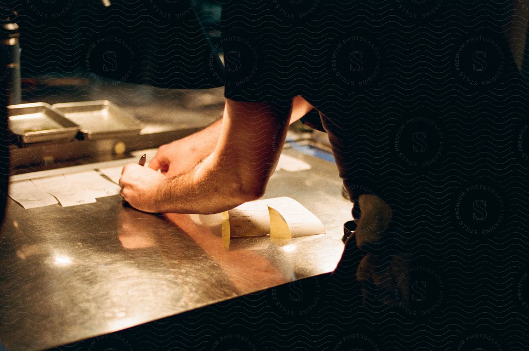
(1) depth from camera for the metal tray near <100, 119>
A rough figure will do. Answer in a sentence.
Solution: It's 1251 mm away.
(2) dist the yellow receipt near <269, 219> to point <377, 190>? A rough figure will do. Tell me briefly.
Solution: About 188 mm apart.
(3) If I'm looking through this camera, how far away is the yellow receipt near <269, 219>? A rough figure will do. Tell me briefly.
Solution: About 927 mm from the camera.
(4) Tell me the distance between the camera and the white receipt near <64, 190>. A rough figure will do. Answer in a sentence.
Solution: It's about 1017 mm away.
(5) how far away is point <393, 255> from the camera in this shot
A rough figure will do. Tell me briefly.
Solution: Roughly 837 mm.
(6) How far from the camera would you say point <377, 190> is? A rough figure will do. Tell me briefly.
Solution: Approximately 816 mm.
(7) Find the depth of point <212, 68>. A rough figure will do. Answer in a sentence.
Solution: I'd estimate 766 mm.
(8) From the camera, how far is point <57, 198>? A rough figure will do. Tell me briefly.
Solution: 989 mm from the camera.
